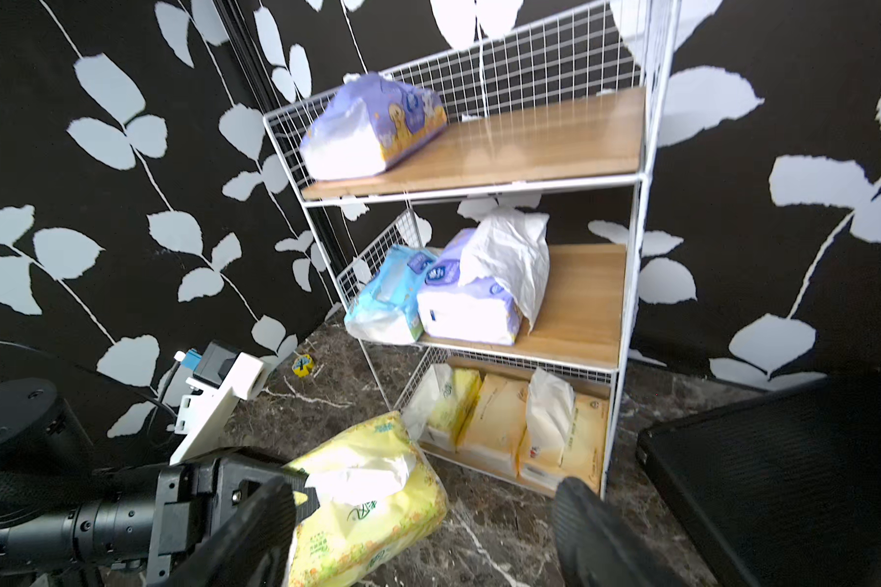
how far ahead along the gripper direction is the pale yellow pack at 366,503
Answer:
3.6 in.
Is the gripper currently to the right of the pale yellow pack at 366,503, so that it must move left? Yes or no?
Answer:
Yes.
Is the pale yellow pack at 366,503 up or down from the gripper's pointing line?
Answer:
Down.
